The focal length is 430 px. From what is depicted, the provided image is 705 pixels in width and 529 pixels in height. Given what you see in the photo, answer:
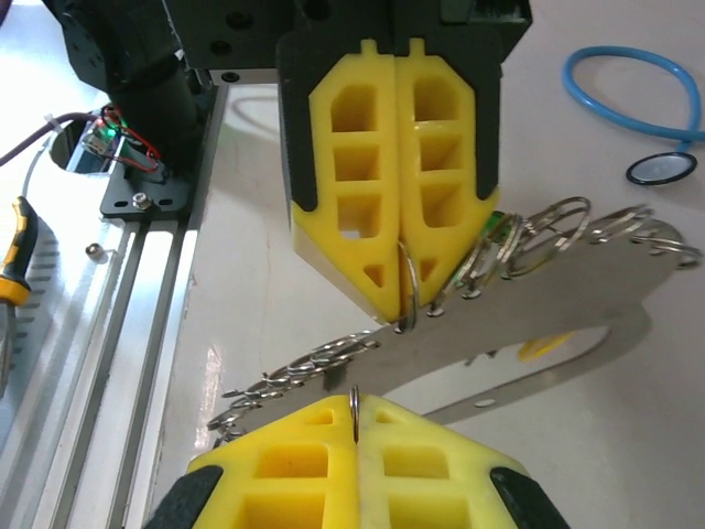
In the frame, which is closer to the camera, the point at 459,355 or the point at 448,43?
the point at 448,43

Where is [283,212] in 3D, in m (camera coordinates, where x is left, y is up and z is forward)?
(0.052, 0.041, 0.338)

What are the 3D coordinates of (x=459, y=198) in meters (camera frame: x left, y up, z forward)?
(-0.026, 0.016, 0.104)

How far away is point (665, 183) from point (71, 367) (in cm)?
43.6

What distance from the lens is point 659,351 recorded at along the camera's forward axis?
0.884ft

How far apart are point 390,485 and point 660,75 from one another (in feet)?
1.73

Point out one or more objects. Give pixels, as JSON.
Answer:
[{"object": "keyring", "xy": [513, 262]}]

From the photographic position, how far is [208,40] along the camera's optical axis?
0.11 m

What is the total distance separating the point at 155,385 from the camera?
10.41 inches

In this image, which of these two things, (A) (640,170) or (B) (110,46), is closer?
(B) (110,46)

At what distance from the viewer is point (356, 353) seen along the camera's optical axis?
119 millimetres

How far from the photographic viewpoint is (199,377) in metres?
0.27

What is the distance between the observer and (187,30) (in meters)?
0.11

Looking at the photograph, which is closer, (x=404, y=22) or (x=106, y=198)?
(x=404, y=22)

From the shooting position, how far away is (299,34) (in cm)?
9.3

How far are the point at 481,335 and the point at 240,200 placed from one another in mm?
263

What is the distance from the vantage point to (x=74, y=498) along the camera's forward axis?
230 millimetres

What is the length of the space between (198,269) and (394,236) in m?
0.24
